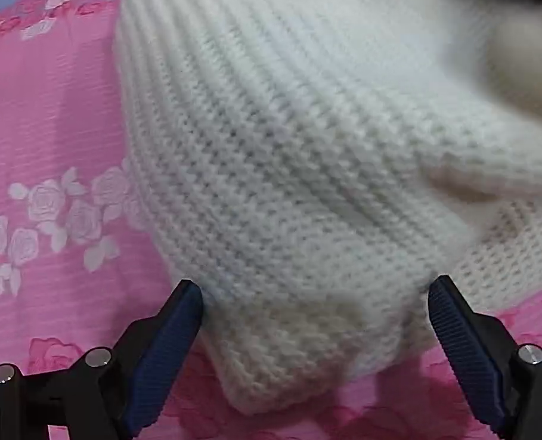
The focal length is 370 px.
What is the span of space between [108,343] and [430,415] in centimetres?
13.6

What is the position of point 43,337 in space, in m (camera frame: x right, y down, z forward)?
(-0.103, 0.054, 0.136)

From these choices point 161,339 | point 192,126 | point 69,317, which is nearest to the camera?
point 161,339

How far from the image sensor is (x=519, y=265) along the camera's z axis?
0.429 ft

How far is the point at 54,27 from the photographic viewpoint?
25.8 centimetres

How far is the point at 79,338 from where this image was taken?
0.138 m

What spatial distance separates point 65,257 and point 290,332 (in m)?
0.115

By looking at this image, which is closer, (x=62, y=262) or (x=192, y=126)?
(x=192, y=126)

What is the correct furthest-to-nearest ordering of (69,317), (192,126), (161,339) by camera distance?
(69,317) > (192,126) > (161,339)

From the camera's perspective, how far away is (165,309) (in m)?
0.097

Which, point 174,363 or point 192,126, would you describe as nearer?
point 174,363

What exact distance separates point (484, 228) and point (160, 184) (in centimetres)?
12.2

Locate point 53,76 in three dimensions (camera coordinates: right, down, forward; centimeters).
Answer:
(-16.5, -10.0, 22.2)

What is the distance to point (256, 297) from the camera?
114 mm

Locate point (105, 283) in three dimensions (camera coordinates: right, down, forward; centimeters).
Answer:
(-7.5, 2.9, 15.1)

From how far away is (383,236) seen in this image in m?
0.110

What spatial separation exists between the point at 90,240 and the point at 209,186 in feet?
0.276

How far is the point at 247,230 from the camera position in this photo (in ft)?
0.369

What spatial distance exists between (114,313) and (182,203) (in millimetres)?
64

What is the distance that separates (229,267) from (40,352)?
0.336 feet

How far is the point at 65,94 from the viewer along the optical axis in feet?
0.693

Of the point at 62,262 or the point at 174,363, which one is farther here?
the point at 62,262

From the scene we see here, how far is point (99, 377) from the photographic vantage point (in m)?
0.069
